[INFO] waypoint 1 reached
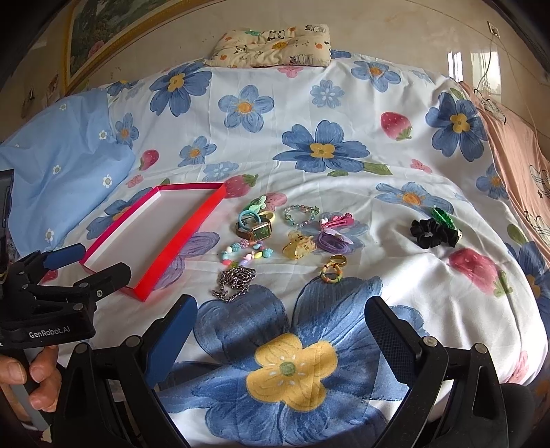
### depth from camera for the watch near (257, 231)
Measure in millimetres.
Depth: 324 millimeters.

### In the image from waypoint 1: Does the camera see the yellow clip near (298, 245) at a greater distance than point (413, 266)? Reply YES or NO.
YES

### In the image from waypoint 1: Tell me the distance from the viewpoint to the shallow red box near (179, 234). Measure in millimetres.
301 millimeters from the camera.

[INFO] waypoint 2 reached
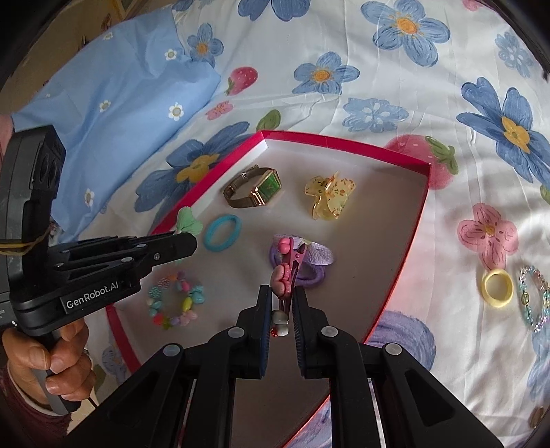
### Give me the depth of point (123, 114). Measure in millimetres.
Looks like 386 millimeters.

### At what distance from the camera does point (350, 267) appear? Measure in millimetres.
I'd estimate 146 millimeters.

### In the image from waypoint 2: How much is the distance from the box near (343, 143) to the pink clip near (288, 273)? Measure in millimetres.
About 153 millimeters.

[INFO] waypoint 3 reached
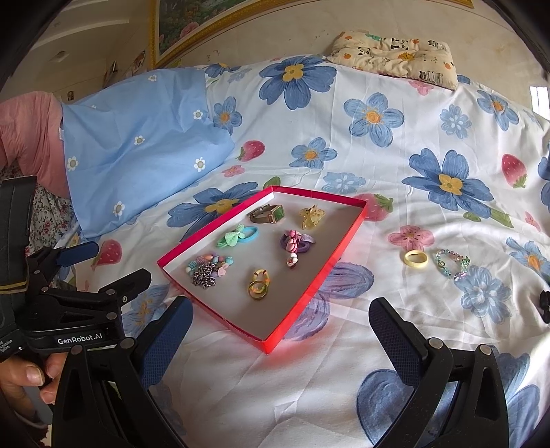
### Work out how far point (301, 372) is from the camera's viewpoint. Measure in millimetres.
Roughly 153 millimeters.

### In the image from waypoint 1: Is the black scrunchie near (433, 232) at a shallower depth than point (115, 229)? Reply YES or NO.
YES

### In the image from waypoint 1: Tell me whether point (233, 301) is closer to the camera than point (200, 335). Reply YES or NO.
NO

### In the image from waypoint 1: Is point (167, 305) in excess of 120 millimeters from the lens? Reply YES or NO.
YES

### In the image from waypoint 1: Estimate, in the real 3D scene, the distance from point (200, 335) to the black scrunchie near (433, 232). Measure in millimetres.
Around 348 millimeters.

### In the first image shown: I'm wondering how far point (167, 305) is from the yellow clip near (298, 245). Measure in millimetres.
approx 183 millimeters

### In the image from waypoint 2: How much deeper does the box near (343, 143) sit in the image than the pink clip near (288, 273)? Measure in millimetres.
By about 76 millimeters.

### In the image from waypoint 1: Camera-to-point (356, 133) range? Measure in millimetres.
Estimated at 605 millimeters.

